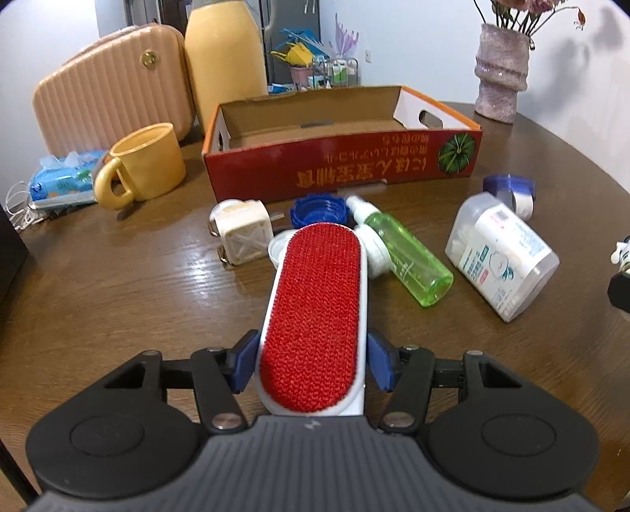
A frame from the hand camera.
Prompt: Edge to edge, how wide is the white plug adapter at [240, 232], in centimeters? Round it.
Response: 4 centimeters.

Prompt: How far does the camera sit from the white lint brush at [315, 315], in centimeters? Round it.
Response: 15 centimeters.

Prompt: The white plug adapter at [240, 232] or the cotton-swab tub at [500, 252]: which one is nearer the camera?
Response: The cotton-swab tub.

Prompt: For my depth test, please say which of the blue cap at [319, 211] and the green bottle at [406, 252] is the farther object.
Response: The blue cap.

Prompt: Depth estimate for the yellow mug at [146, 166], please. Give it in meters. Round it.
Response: 0.31 meters.

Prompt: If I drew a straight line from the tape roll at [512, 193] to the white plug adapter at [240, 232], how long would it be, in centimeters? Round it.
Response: 27 centimeters.

